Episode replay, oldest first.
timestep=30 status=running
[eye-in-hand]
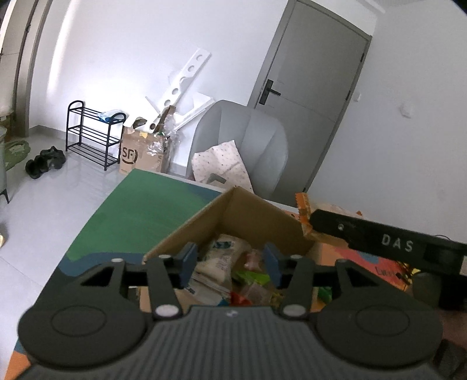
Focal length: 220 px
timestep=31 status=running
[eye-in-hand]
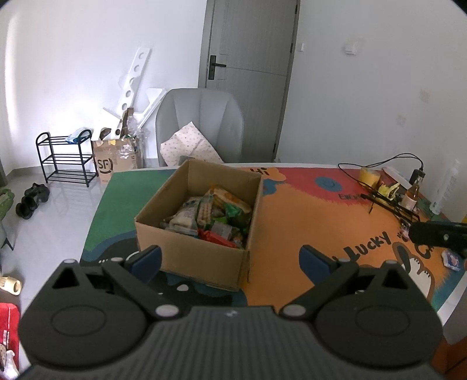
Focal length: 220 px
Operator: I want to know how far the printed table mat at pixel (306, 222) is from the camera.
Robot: Approximately 0.46 m
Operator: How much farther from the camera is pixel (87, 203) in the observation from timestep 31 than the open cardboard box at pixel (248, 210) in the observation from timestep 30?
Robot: 1.20 m
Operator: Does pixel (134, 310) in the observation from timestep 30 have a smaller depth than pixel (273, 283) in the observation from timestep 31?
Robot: Yes
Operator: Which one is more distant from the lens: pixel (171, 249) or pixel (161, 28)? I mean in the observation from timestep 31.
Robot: Pixel (161, 28)
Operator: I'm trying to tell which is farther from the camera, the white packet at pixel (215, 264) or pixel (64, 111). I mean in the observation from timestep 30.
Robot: Pixel (64, 111)
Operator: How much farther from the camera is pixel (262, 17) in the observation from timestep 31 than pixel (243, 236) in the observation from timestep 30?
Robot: 1.14 m
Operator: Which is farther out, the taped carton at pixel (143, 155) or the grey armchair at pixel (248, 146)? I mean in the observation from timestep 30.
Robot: The taped carton
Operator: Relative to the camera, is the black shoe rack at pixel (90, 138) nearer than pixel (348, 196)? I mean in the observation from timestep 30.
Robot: No
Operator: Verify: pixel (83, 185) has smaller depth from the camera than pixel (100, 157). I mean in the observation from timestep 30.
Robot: Yes
